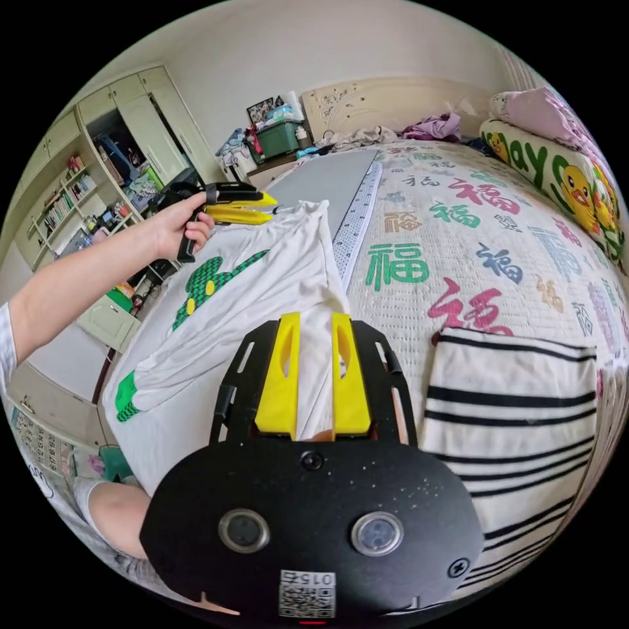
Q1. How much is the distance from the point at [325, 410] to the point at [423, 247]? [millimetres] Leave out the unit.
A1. 296

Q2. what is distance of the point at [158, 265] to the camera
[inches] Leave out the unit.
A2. 60.3

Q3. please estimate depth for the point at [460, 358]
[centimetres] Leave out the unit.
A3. 15.9

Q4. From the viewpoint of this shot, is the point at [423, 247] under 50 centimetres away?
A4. yep

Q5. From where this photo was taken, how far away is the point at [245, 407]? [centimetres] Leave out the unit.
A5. 6.4

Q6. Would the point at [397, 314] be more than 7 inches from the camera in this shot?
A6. yep

